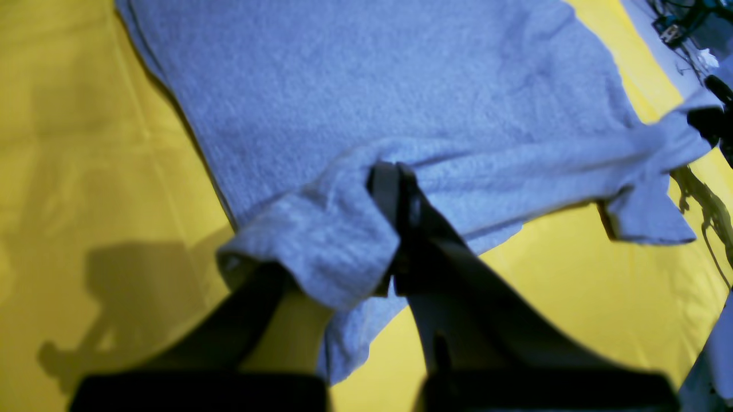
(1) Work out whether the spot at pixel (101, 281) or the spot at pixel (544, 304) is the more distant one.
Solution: The spot at pixel (544, 304).
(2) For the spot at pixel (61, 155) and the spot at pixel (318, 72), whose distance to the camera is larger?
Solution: The spot at pixel (318, 72).
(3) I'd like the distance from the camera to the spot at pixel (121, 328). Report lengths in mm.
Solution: 162mm.
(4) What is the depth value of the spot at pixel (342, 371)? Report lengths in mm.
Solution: 184mm.
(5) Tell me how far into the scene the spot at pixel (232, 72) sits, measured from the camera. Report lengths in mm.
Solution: 241mm.
